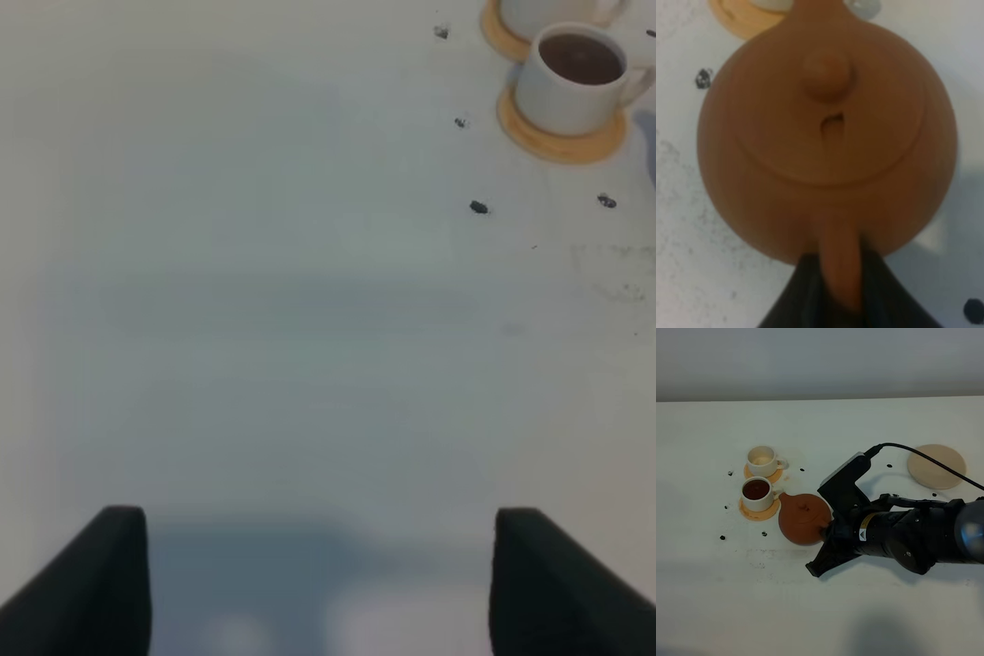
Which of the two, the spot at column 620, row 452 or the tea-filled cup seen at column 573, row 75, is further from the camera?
My answer is the tea-filled cup seen at column 573, row 75.
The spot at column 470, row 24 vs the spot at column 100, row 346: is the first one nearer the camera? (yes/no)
no
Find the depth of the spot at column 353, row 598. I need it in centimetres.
Somewhere near 26.3 cm.
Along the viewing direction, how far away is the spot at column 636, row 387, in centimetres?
31.1 cm from the camera.
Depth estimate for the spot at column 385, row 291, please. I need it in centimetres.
It's about 32.7 cm away.
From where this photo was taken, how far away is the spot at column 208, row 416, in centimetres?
Its depth is about 29.3 cm.
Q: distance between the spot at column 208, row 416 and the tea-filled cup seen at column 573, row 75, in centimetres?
Just about 26.6 cm.
